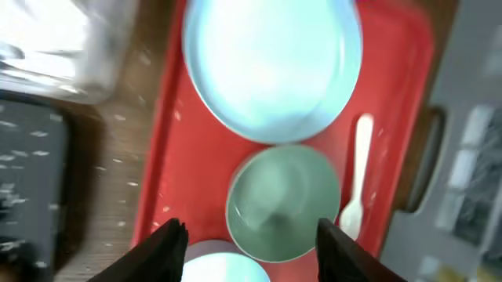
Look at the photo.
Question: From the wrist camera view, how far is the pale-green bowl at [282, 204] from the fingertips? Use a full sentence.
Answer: The pale-green bowl at [282, 204] is located 202 mm from the end effector's fingertips.

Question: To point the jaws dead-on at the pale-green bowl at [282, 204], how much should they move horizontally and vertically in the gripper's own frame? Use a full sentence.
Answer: To center the pale-green bowl at [282, 204] on the tool axis, the gripper moves 35 mm right and 120 mm down.

